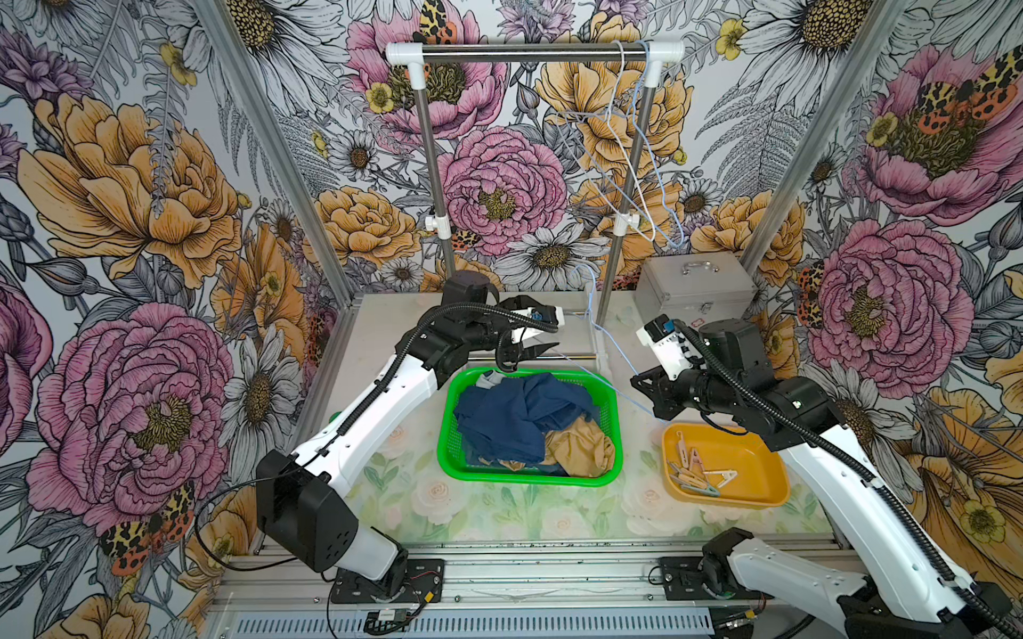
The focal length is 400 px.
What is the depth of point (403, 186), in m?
0.999
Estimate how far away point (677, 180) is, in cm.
99.5
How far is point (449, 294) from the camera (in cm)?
56.9
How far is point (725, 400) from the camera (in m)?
0.529
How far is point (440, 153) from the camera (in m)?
0.940
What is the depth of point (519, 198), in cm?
103.2
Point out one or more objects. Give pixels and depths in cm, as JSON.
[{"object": "metal clothes rack", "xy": [626, 223], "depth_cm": 81.6}]
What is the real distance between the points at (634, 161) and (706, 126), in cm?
30.5
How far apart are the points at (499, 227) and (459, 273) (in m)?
0.533
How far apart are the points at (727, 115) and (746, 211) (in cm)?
27.7
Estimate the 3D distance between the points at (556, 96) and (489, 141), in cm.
17.4
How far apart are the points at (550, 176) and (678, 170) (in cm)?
30.9
